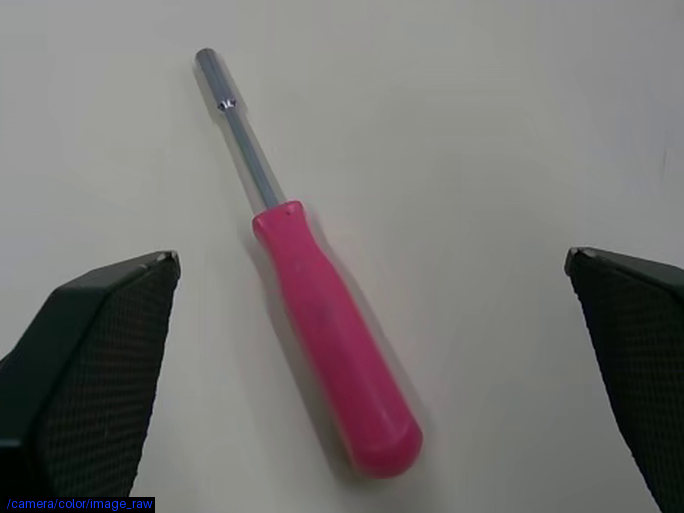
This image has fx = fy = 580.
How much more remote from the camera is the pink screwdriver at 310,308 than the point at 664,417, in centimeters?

Around 9.1 cm deeper.

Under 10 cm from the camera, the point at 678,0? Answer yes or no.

no

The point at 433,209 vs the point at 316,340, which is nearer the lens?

The point at 316,340 is closest.

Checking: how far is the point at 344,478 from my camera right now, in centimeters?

The camera is 16.6 cm from the point at 344,478.

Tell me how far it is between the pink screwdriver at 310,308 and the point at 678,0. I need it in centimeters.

I get 20.0 cm.

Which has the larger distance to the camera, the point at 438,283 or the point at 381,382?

Farther: the point at 438,283

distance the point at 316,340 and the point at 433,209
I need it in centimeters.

About 6.6 cm apart.

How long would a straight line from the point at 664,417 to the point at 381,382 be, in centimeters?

approx 8.6 cm

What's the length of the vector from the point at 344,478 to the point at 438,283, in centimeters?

I get 6.5 cm.

